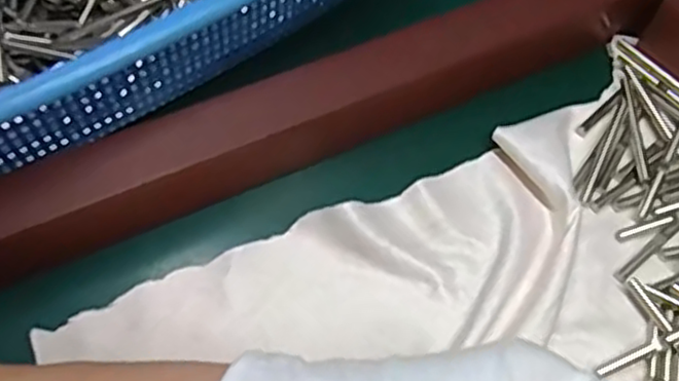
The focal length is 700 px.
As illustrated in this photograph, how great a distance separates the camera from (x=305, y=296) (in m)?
0.289

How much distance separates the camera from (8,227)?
255 millimetres

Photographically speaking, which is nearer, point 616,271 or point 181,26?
point 181,26

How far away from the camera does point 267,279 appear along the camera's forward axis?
0.290m

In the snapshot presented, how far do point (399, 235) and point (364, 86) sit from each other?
64mm

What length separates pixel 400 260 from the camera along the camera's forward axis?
289 millimetres

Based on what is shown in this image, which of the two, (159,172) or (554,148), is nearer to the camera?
(159,172)

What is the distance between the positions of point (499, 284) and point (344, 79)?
0.104 m

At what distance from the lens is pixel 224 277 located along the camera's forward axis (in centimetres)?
29.0

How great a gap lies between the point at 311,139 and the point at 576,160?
12.4 cm

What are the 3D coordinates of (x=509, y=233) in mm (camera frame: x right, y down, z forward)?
(72, 18, 293)

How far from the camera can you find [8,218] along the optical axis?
0.841ft

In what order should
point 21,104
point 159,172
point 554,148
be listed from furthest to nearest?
point 554,148 > point 159,172 > point 21,104

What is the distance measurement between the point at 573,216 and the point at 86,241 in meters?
0.198

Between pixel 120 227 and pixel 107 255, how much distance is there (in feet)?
0.053

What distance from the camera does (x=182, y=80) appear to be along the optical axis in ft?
1.018

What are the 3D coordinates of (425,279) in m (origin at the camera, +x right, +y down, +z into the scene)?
(0.035, 0.036, 0.288)

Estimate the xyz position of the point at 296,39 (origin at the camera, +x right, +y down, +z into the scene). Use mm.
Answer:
(-21, -75, 344)

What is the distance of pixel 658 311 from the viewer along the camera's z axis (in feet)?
0.926

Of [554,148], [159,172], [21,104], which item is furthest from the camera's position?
[554,148]

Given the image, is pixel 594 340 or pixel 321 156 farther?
pixel 321 156

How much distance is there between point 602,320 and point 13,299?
0.770 feet

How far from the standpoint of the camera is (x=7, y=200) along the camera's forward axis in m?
0.259
